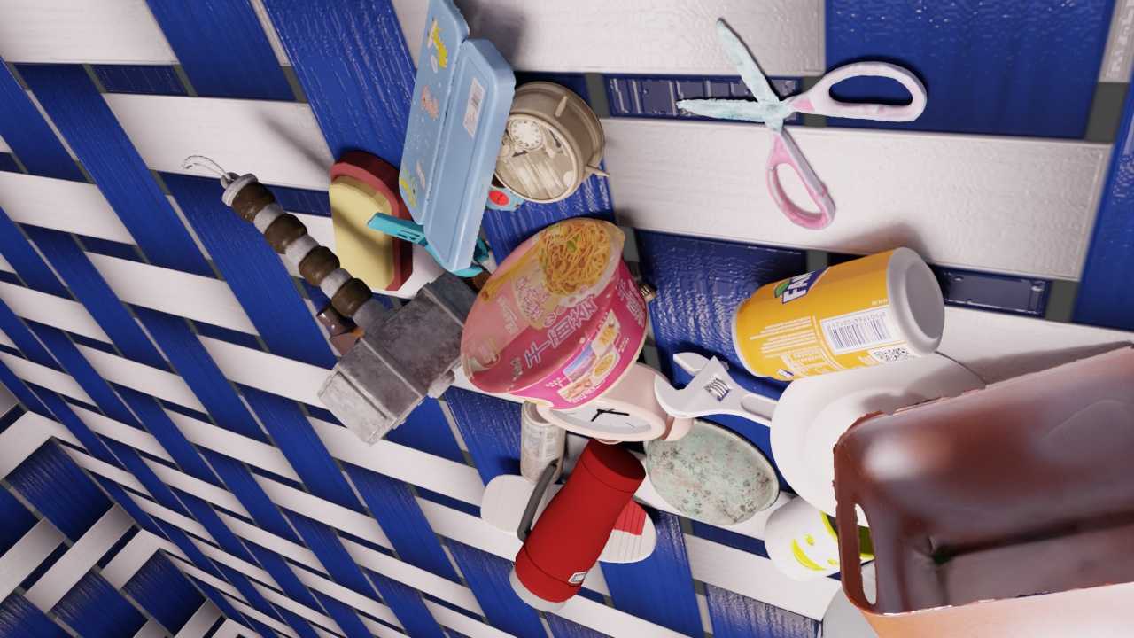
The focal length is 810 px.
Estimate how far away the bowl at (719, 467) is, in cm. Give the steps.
Opposite edges: (646, 472), (775, 472)
Physical size parallel to the image plane: about 14.0 cm
Size in pixels = 775 - 646 = 129 px
Depth = focal length * physical size / size in pixels = 810 * 14.0 / 129 = 87.9 cm
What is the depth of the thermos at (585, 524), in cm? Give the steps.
Opposite edges: (634, 456), (534, 607)
Physical size parallel to the image plane: about 21.3 cm
Size in pixels = sqrt((634 - 534)^2 + (607 - 456)^2) = 181 px
Depth = focal length * physical size / size in pixels = 810 * 21.3 / 181 = 95.3 cm
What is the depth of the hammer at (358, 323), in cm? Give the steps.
Opposite edges: (204, 156), (372, 445)
Physical size parallel to the image plane: about 32.5 cm
Size in pixels = sqrt((372 - 204)^2 + (445 - 156)^2) = 334 px
Depth = focal length * physical size / size in pixels = 810 * 32.5 / 334 = 78.8 cm
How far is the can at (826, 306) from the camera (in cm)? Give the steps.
Opposite edges: (731, 337), (942, 295)
Physical size parallel to the image plane: about 16.3 cm
Size in pixels = sqrt((942 - 731)^2 + (337 - 295)^2) = 215 px
Depth = focal length * physical size / size in pixels = 810 * 16.3 / 215 = 61.4 cm
